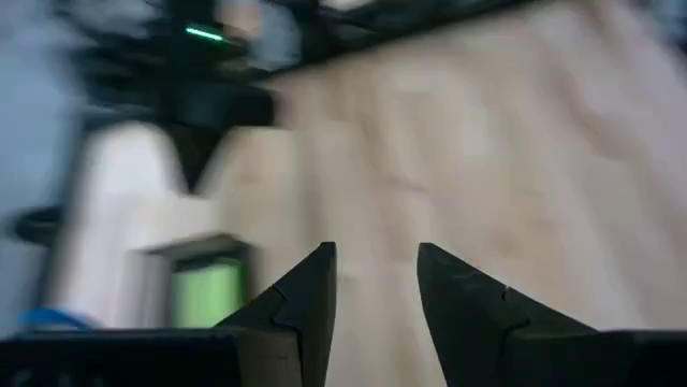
Question: Is pixel (316, 216) more in the foreground than pixel (179, 45)?
Answer: no

Question: how far between pixel (471, 210) and pixel (536, 108)
Report lengths in millimetres. Digits only.
Answer: 138

Question: Give an estimate of the distance between pixel (623, 60) and pixel (568, 189). Report lengths in millimetres. Digits only.
Answer: 167

Question: Estimate the real-world distance between pixel (316, 216) and pixel (179, 45). Report lengths in millimetres. Digits only.
Answer: 211

Question: If I'm looking through this camera, how far away is pixel (623, 60) (millimetres)? Digits only.
Answer: 369

Question: What's the camera depth reading for pixel (536, 108) (millimetres)? Digits only.
Answer: 374

